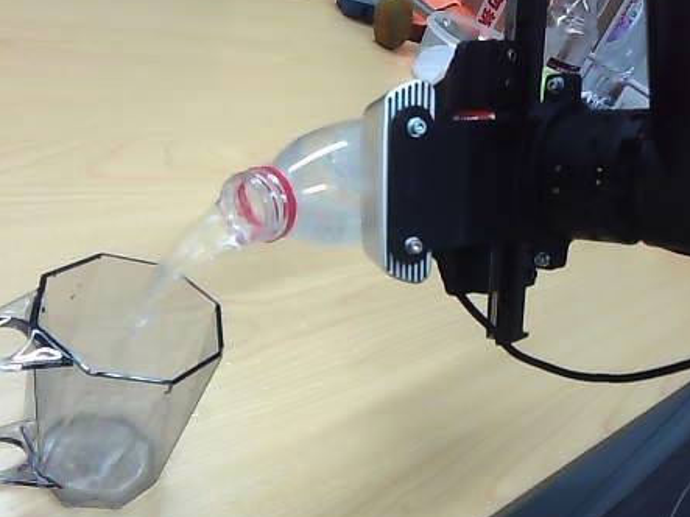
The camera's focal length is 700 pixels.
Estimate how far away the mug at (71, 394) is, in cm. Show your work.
Physical size ≈ 11.2 cm
Edges: (41, 486), (118, 257)
Apparent size = sqrt((118 - 41)^2 + (486 - 257)^2) = 242 px
Distance = focal length * physical size / apparent size = 700 * 11.2 / 242 = 32.4 cm
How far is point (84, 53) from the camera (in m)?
0.682
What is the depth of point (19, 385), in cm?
37.9
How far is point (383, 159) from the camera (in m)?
0.288
